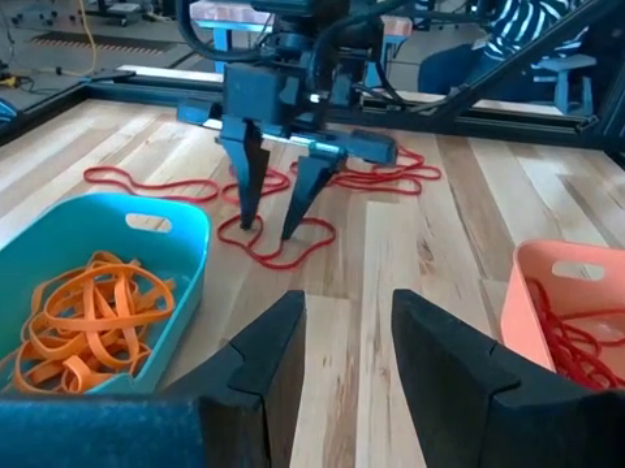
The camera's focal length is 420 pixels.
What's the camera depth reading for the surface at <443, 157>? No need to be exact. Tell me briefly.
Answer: Somewhere near 0.51 metres.
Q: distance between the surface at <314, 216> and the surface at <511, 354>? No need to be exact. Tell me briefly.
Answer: roughly 0.32 metres
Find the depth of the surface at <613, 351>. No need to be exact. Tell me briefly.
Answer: 0.27 metres, roughly.
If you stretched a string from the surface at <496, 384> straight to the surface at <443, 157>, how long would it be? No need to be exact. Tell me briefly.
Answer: ~0.48 metres
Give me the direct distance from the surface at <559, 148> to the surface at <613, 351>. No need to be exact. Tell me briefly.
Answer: About 0.37 metres, straight-line.
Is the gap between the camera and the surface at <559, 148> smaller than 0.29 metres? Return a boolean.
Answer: false
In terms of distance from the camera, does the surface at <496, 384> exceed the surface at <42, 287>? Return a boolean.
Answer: false
